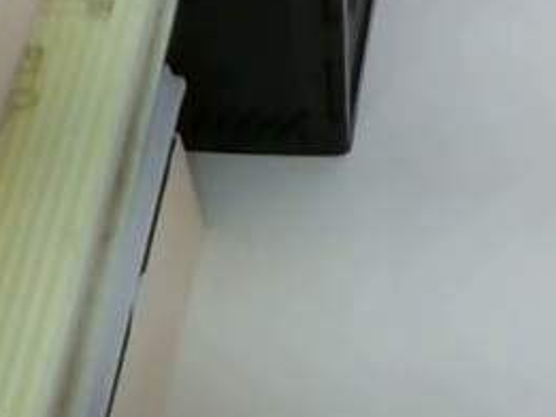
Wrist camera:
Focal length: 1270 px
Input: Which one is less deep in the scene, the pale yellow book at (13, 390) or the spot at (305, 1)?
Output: the pale yellow book at (13, 390)
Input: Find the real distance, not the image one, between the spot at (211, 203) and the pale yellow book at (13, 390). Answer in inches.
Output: 6.6 in
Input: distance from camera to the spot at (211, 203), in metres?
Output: 0.371 m
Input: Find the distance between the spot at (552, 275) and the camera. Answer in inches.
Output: 13.7 in
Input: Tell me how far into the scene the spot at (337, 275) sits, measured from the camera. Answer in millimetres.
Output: 351 mm
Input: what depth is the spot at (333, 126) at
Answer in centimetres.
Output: 37.1 cm
